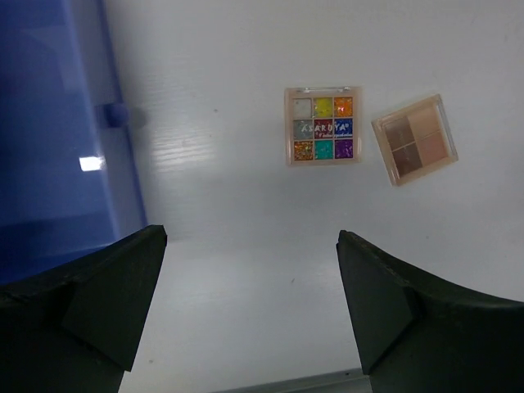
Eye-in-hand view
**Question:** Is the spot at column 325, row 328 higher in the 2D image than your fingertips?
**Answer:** No.

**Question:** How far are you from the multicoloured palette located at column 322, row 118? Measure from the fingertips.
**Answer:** About 182 millimetres.

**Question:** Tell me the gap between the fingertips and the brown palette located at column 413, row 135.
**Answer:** About 229 millimetres.

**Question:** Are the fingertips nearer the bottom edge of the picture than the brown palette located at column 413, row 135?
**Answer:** Yes.

